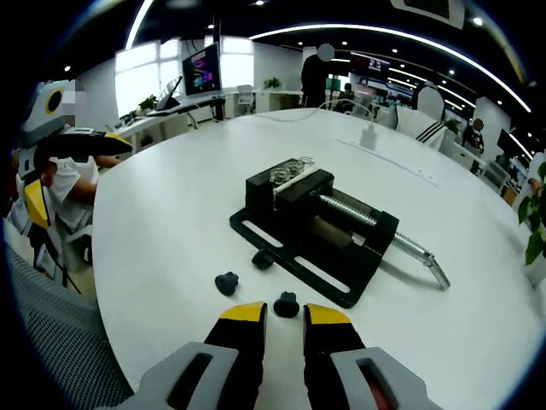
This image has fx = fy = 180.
Seen from the camera, the vise at (322, 229) lies at a depth of 0.159 metres.
Of the surface at (167, 228) and the surface at (387, 230), the shallower in depth is the surface at (387, 230).
The surface at (342, 154) appears at a camera distance of 0.370 metres.
The surface at (237, 80) sits 3.546 metres from the camera.
